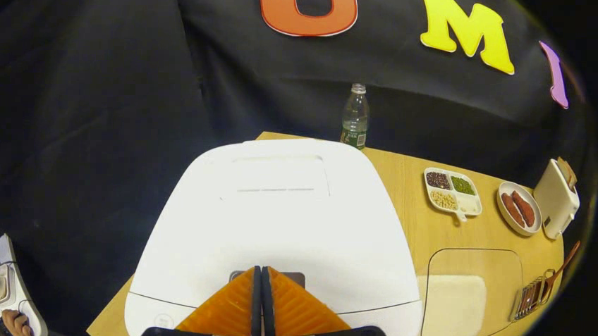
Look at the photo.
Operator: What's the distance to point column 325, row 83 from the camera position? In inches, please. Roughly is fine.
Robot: Looks like 23 in.
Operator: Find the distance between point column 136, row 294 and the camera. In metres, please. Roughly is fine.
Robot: 0.12 m or so.
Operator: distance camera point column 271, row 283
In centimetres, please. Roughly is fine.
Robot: About 12 cm.
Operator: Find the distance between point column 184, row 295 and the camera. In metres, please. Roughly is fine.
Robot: 0.13 m.
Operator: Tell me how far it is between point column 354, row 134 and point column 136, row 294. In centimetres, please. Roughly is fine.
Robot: Somewhere around 48 cm.
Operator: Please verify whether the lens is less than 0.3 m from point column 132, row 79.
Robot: no
